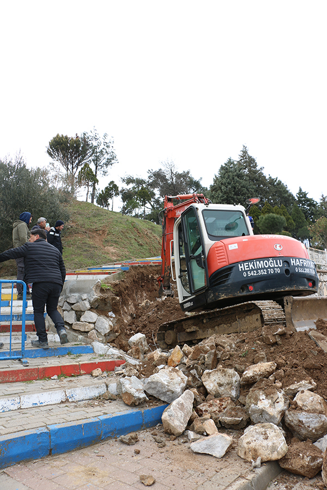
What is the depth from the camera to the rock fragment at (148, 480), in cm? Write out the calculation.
Opposite edges: (139, 479), (155, 479)
Actual size across the line of sight ≈ 11.5 cm
Size in pixels = 155 - 139 = 16 px
Focal length ≈ 350 px
Depth = focal length · actual size / size in pixels = 350 · 11.5 / 16 = 251.6 cm
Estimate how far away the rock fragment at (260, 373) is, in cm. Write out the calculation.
Opposite edges: (240, 380), (276, 364)
Actual size across the line of sight ≈ 43.0 cm
Size in pixels = √((276 - 240)² + (380 - 364)²) = 39 px
Depth = focal length · actual size / size in pixels = 350 · 43.0 / 39 = 385.9 cm
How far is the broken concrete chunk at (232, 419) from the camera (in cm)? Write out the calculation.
Opposite edges: (219, 417), (249, 418)
Actual size across the line of sight ≈ 30.1 cm
Size in pixels = √((249 - 219)² + (418 - 417)²) = 30 px
Depth = focal length · actual size / size in pixels = 350 · 30.1 / 30 = 351.2 cm
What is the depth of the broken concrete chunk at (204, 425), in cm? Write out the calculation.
Opposite edges: (190, 427), (217, 427)
Actual size across the line of sight ≈ 25.6 cm
Size in pixels = 217 - 190 = 27 px
Depth = focal length · actual size / size in pixels = 350 · 25.6 / 27 = 331.9 cm
